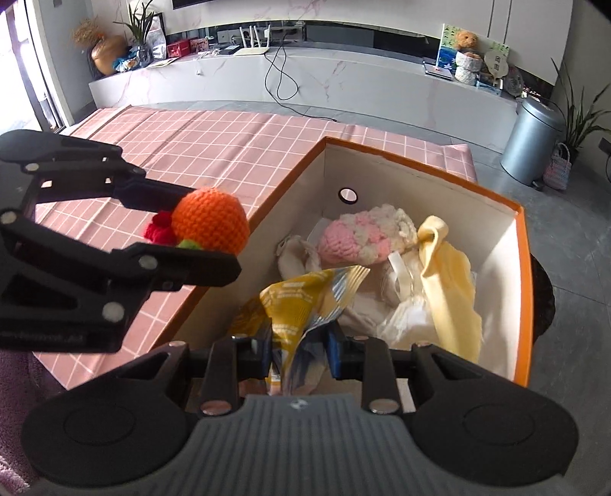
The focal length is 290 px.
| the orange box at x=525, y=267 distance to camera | 17.6 cm |
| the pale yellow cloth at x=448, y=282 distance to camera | 19.8 cm |
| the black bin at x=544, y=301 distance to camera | 46.5 cm |
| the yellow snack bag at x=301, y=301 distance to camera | 14.0 cm |
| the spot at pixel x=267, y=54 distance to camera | 125.5 cm |
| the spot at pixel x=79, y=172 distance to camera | 12.2 cm |
